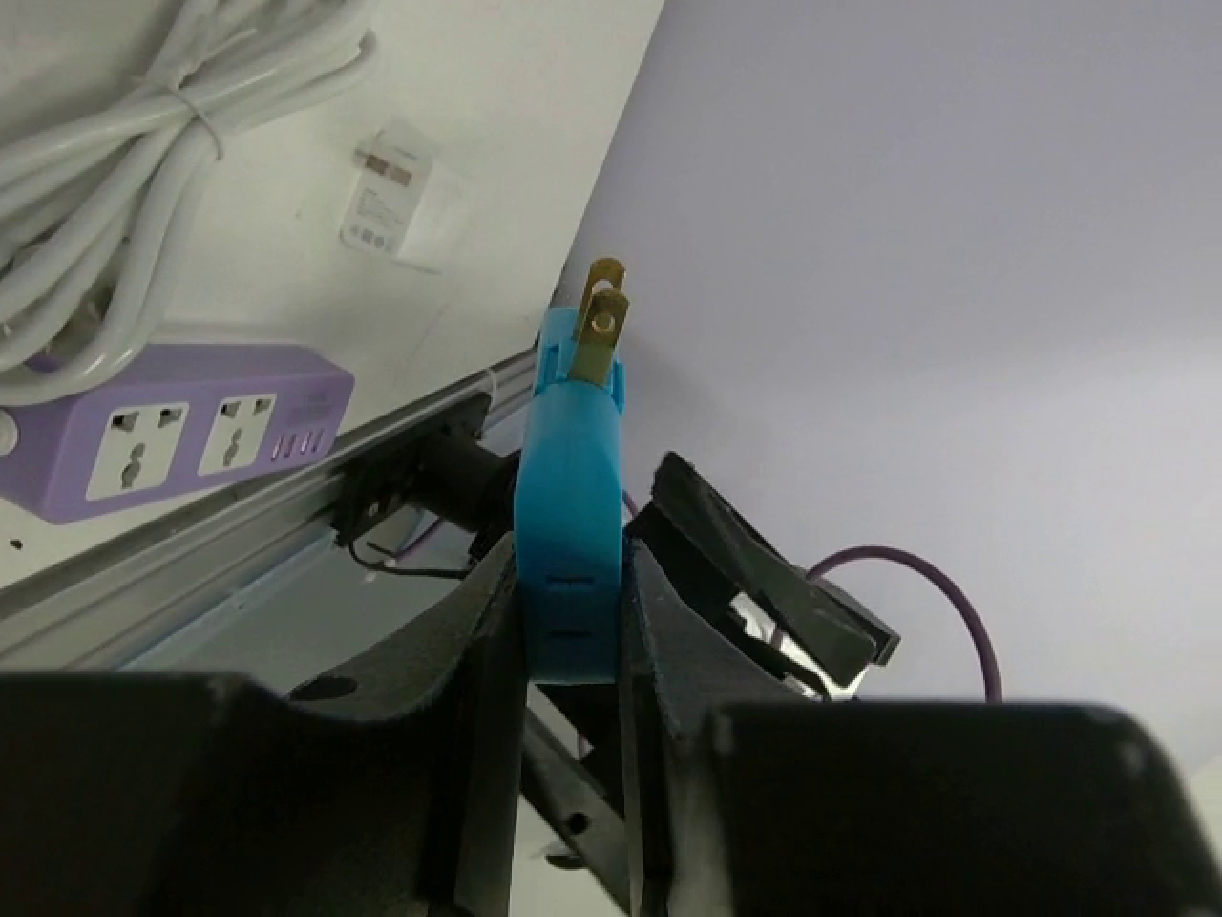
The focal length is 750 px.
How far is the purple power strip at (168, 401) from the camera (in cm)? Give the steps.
True size: about 5.4 cm
Endpoints: (155, 347), (189, 490)
Apparent size = sqrt((189 - 155)^2 + (490 - 347)^2) = 147 px
Depth = focal length * true size / apparent size = 750 * 5.4 / 147 = 27.6 cm
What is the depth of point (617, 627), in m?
0.126
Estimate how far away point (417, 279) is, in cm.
44.5
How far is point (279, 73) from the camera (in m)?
0.219
